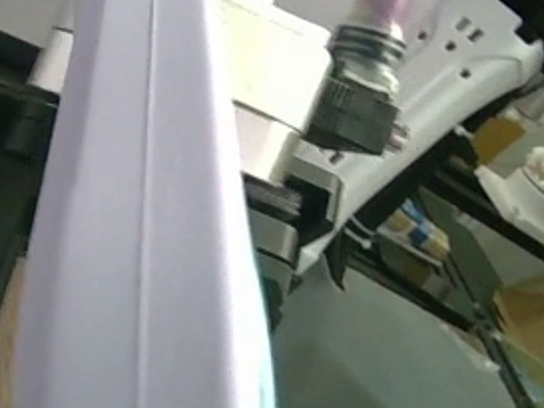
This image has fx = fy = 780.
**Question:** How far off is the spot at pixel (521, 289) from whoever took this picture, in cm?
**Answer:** About 389.4 cm

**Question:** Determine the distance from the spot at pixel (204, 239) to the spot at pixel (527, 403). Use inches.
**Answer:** About 38.7 in

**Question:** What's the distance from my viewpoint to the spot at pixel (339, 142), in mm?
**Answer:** About 127 mm

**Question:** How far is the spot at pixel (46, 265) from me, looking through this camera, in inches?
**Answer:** About 2.4 in

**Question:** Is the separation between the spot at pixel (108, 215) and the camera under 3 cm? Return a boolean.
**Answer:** False

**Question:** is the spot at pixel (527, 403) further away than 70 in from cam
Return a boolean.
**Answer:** False

